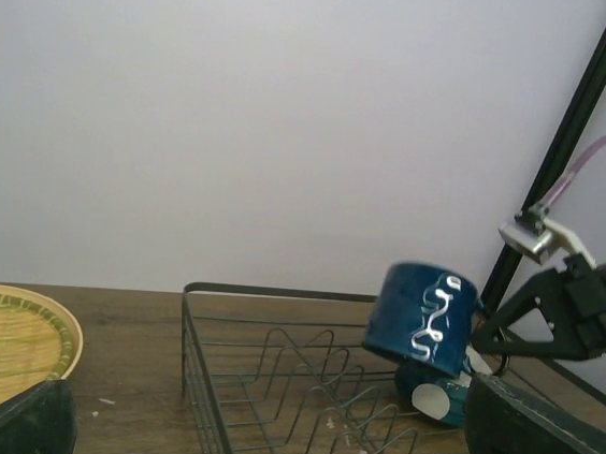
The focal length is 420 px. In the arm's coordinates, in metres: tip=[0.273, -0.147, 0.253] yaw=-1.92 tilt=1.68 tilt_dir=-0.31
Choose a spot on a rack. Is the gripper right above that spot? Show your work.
Rack: at (303, 421)
Going straight down, the gripper lands: below the image
Error right in the image ≈ 0.100 m
Error up in the image ≈ 0.291 m
Image right, in the arm's axes = (cos(yaw), sin(yaw)) = (cos(-1.92), sin(-1.92)) = (-0.342, -0.940)
Image up, in the arm's axes = (-sin(yaw), cos(yaw)) = (0.940, -0.342)
Move = error right × image right + error up × image up = 0.100 × (-0.342, -0.940) + 0.291 × (0.940, -0.342) = (0.239, -0.194) m
New position = tip + move = (0.273, -0.147) + (0.239, -0.194) = (0.512, -0.341) m
Length of the move = √(0.239² + (-0.194)²) = 0.308 m
Lined up (within 0.02 m)? 0.308 ≥ 0.02, so no
